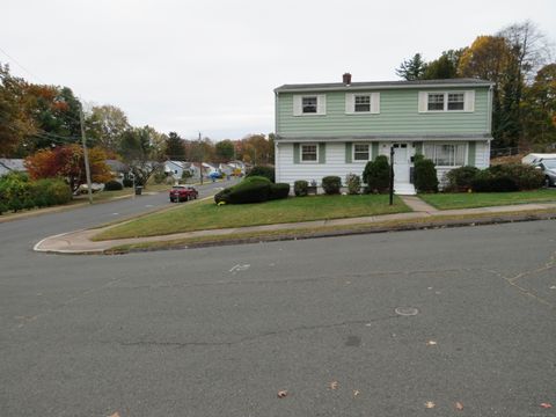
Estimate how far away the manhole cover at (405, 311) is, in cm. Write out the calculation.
Edge pixels: (394, 311), (419, 311)
Physical span ≈ 32.5 cm
Apparent span = 419 − 394 = 25 px
Focal length ≈ 380 px
Depth = focal length × physical span / apparent span = 380 × 32.5 / 25 = 494.0 cm
